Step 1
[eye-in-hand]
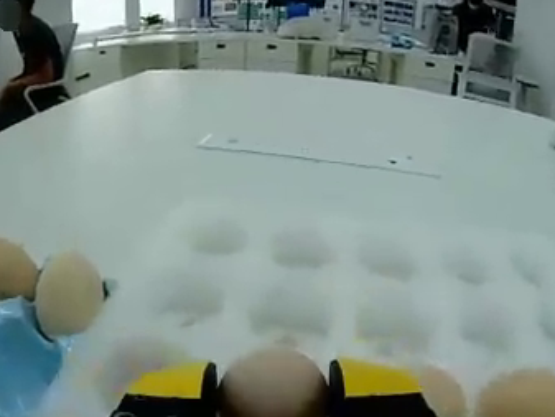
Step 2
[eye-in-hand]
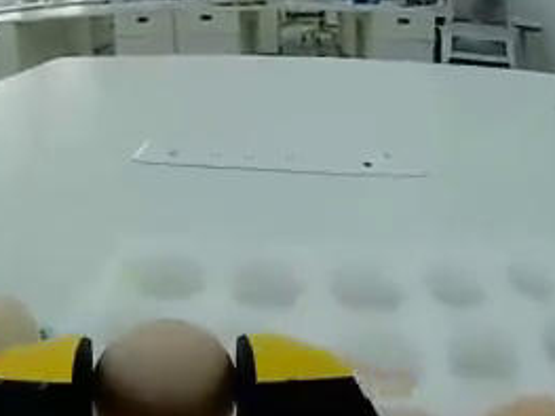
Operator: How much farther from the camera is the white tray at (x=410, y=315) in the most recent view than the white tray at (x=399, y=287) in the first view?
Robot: 3.7 cm
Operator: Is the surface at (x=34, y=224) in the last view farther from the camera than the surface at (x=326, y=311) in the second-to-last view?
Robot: yep
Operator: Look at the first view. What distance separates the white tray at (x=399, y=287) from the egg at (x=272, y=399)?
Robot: 10.8 cm
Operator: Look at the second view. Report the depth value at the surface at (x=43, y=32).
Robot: 282.1 cm
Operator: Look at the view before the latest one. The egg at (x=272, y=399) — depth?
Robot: 9.6 cm
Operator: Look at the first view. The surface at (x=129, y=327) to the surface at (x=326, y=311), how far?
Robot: 9.5 cm
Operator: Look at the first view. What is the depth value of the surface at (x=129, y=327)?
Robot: 14.5 cm
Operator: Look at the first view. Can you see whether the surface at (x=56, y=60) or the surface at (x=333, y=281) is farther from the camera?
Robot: the surface at (x=56, y=60)
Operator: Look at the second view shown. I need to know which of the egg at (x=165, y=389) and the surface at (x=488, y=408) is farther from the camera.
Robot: the surface at (x=488, y=408)
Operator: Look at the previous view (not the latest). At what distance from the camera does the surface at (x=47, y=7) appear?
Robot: 301.9 cm
